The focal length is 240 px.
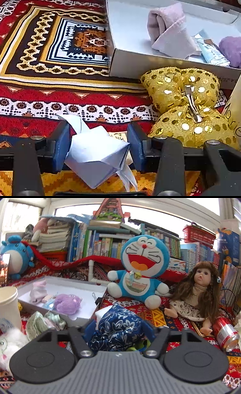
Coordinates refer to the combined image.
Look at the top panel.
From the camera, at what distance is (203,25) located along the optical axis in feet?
1.393

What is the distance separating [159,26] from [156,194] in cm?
27.1

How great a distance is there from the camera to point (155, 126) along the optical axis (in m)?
0.191

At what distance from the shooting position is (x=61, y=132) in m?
0.122

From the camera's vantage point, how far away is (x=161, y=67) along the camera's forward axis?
0.248 m

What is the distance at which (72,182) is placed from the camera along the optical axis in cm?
16.5

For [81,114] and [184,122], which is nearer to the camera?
[184,122]

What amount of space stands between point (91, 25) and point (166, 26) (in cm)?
10.6

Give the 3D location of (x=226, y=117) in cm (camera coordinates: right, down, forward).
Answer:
(9.5, 1.9, 20.2)

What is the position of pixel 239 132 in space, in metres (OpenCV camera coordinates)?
(0.104, 0.032, 0.189)

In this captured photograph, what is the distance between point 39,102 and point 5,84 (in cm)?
4.3

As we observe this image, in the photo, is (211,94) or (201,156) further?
(211,94)

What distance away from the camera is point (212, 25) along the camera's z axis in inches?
17.25

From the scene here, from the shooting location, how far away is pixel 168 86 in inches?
8.72

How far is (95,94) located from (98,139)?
0.100 meters

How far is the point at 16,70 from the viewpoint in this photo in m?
0.232
